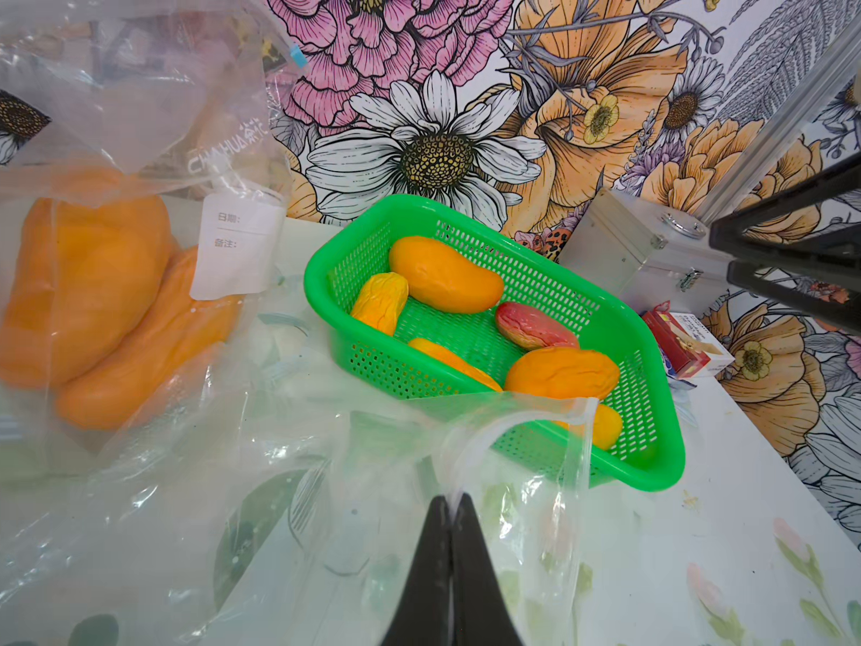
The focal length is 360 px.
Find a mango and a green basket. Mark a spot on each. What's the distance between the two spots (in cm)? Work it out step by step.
Mango: at (460, 288), depth ≈ 44.9 cm
Green basket: at (611, 324), depth ≈ 48.7 cm
Offset in the image plane ≈ 20.8 cm
Depth offset = 48.7 - 44.9 = 3.8 cm
Total distance = √(offset in the image plane² + depth offset²) = √(20.8² + 3.8²) = 21.1 cm
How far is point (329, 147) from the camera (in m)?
0.467
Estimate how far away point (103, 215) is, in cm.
22.1
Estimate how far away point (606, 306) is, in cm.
48.8
